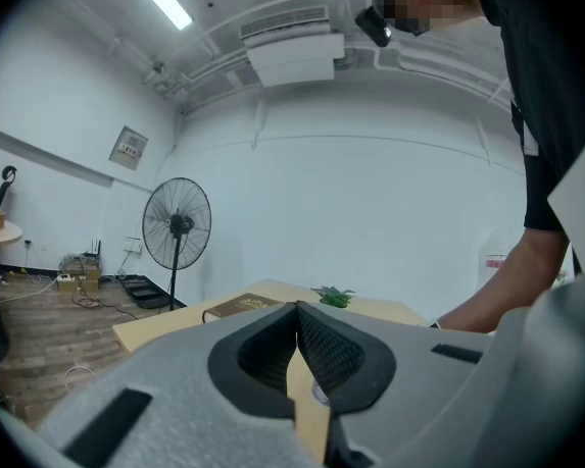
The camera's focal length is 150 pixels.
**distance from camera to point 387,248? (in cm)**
108.7 centimeters

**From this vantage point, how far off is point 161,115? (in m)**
1.619 meters

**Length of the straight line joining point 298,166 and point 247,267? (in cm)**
105.3 centimeters

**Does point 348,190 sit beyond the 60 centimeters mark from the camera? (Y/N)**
Y

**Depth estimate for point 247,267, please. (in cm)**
138.2 centimeters

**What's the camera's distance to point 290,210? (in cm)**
132.6 centimeters

